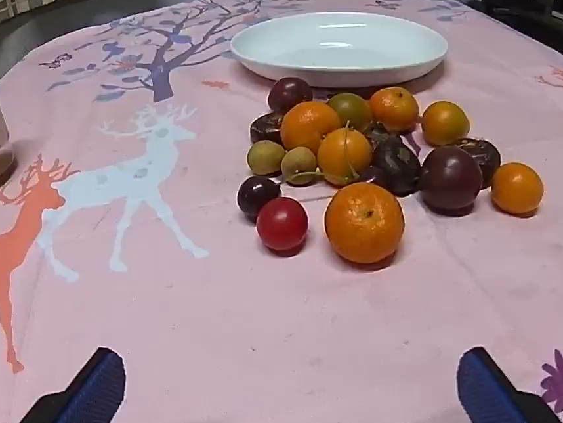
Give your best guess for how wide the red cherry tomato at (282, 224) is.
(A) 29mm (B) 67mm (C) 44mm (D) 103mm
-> A
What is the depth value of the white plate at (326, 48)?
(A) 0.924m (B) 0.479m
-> B
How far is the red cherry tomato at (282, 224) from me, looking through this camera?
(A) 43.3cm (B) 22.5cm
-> B
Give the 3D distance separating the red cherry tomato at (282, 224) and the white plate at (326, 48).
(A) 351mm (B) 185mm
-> A
